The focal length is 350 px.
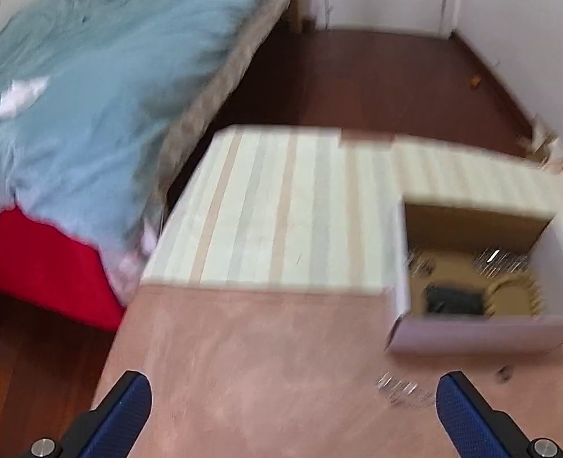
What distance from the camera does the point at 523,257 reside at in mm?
323

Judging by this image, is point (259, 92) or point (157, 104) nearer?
point (157, 104)

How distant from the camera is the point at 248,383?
275 millimetres

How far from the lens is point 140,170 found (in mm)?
415

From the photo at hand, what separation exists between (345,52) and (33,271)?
1878 millimetres

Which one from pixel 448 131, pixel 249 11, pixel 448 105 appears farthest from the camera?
pixel 448 105

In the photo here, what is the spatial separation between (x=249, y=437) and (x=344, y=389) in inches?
3.51

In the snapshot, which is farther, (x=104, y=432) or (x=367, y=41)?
(x=367, y=41)

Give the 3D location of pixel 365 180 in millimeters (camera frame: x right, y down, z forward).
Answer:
(104, -61, 423)

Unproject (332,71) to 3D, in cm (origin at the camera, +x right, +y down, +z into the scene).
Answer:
(24.7, -80.3, 162.9)

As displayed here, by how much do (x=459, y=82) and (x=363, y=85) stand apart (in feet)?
1.799

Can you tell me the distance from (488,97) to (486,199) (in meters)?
1.465

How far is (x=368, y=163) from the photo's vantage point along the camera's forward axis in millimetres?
446

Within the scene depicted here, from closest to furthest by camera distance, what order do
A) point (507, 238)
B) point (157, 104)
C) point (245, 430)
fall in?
1. point (245, 430)
2. point (507, 238)
3. point (157, 104)

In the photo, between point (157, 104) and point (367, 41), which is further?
point (367, 41)

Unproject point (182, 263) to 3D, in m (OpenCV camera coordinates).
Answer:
(-0.108, 0.035, 0.365)

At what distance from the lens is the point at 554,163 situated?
0.714 m

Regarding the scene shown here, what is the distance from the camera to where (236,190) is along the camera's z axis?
1.409 ft

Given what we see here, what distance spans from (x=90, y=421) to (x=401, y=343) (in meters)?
0.249

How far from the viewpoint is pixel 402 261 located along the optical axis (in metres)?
0.257

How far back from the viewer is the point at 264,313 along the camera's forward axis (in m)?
0.318

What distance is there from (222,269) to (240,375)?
0.375 feet

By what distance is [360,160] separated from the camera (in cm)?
44.9
